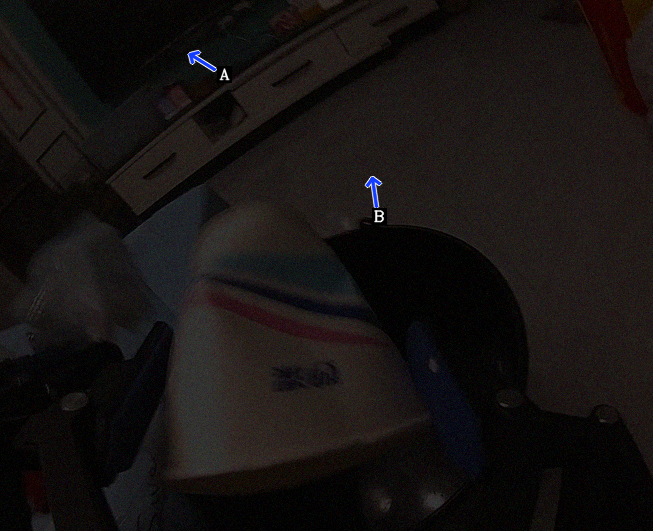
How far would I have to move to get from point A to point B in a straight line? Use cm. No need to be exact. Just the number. 139
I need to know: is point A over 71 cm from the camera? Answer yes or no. Yes
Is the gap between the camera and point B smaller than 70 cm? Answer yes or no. No
